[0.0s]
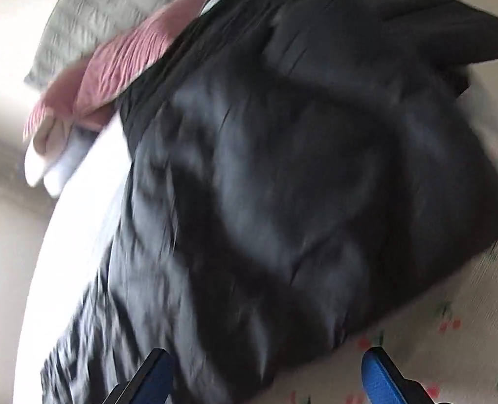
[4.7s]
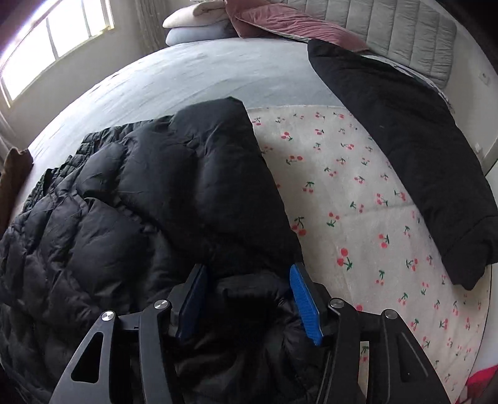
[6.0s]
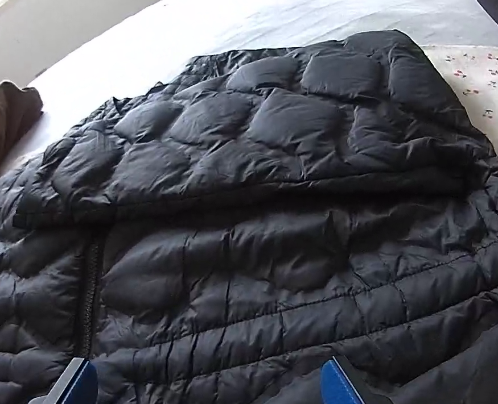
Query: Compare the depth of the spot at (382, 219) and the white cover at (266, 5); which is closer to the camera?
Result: the spot at (382, 219)
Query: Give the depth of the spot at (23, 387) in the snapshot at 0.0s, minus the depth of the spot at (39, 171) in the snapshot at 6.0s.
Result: 379 millimetres
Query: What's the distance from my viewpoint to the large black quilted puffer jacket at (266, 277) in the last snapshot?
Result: 184 millimetres
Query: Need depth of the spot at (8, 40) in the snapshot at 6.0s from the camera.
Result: 1625 millimetres
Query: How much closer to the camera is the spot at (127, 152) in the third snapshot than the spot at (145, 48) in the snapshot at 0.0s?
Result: 639 millimetres
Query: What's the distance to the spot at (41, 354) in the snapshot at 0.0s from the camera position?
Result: 523 millimetres
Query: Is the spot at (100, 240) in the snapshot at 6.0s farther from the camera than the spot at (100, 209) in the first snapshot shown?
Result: nope
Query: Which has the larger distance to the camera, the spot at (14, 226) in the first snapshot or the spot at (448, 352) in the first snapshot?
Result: the spot at (14, 226) in the first snapshot
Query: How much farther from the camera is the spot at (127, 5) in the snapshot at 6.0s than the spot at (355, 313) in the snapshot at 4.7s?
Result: 1894 millimetres
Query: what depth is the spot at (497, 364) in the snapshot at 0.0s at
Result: 64 millimetres
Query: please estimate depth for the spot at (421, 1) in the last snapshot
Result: 494 millimetres
